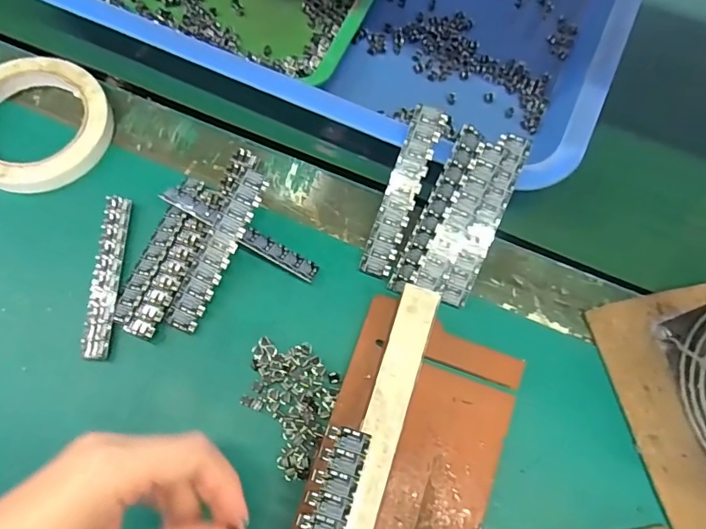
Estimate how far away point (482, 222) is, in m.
0.293
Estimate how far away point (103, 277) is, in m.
0.301
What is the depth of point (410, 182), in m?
0.299
